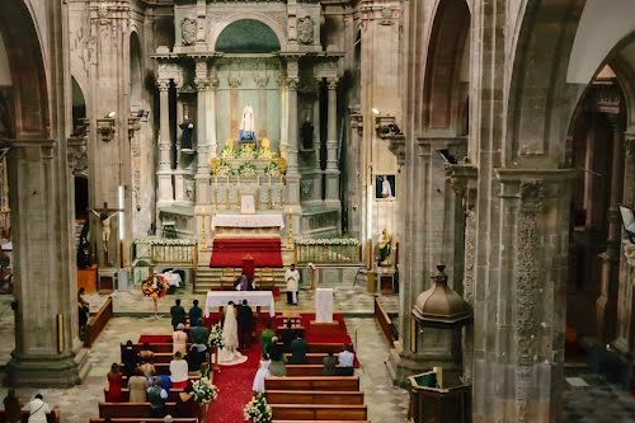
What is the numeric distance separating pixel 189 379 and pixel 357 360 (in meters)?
4.59

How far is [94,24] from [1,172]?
793 cm

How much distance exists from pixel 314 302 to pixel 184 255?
5.28m

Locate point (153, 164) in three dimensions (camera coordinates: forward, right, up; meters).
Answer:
(33.77, -6.97, 1.99)

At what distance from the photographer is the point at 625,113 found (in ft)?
65.0

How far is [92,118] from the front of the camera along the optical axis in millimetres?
26151

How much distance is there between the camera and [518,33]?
11222 mm

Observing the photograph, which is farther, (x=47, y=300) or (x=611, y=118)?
(x=611, y=118)

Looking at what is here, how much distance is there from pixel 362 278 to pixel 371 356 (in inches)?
283

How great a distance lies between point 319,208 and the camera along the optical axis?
32624 mm

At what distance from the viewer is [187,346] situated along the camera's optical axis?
59.3 ft

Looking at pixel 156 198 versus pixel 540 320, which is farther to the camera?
pixel 156 198

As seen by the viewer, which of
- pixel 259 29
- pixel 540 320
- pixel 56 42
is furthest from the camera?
pixel 259 29

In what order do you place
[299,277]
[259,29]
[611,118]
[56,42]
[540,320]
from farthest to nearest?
[259,29], [299,277], [611,118], [56,42], [540,320]

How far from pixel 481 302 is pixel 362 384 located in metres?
6.77

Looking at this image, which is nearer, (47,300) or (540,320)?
(540,320)

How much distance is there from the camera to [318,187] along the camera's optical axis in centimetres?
3354

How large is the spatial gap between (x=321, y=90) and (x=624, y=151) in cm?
1541

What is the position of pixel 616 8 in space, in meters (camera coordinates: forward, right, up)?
(11.43, 4.03, 2.77)

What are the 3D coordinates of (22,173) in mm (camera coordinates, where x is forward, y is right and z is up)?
(16811, -6323, 814)

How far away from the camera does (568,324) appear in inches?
838

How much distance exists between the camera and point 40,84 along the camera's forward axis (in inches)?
651

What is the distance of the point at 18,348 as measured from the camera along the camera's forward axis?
17.6 m
